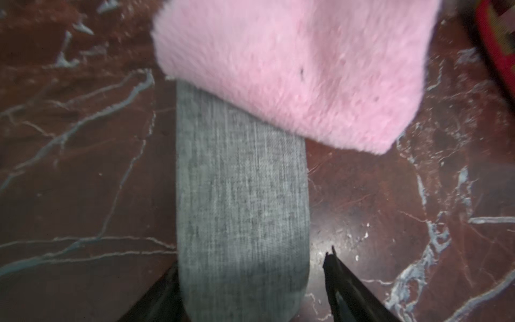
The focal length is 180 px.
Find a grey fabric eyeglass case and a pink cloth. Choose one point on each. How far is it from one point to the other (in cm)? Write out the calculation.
Grey fabric eyeglass case: at (244, 209), depth ≈ 7.3 cm
Pink cloth: at (319, 65), depth ≈ 6.8 cm
Difference across the image ≈ 6.0 cm
Depth difference = 7.3 − 6.8 = 0.5 cm
Total distance = √(difference across the image² + depth difference²) = √(6.0² + 0.5²) = 6.0 cm
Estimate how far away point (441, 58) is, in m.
0.16
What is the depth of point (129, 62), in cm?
10.9
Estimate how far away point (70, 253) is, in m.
0.09
